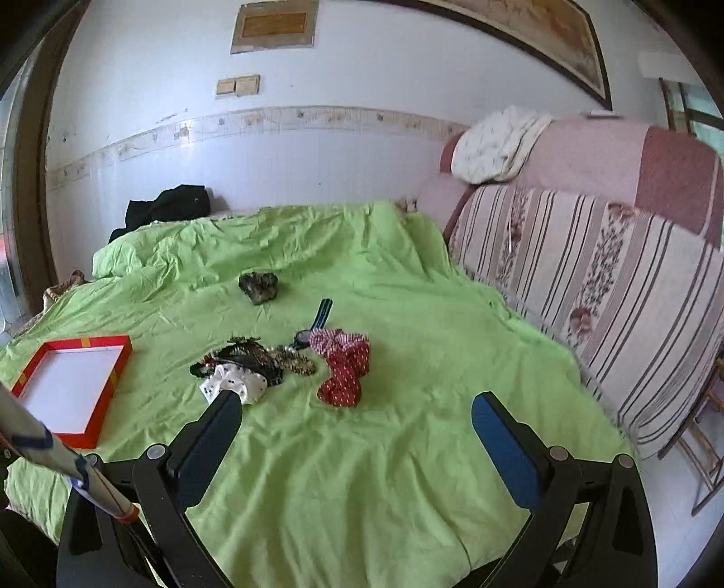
Is the spot at 255,121 nearer the camera than the spot at 585,240, or is it the reverse? Use a full sentence.

Measured from the camera, the closer of the spot at 255,121 and the spot at 585,240 is the spot at 585,240.

Which lies at the greater depth: the spot at 394,514 or the spot at 507,214? Use a full sentence.

Of the spot at 394,514 and the spot at 507,214, the one with the larger depth is the spot at 507,214.

What's the distance from my viewpoint to the spot at 278,277? Round it. Use a full sentence.

In camera coordinates, the spot at 278,277 has a depth of 69 centimeters.

Estimate how far from the lens the spot at 514,521 is. Round it. Use a full sentence.

The photo places the spot at 514,521 at a depth of 18 centimeters.

If you measured straight from the spot at 255,121 to the spot at 382,133 with a ruler, what would you get? Round it. Use a full sentence.

Taking depth into account, the spot at 255,121 and the spot at 382,133 are 48 centimeters apart.

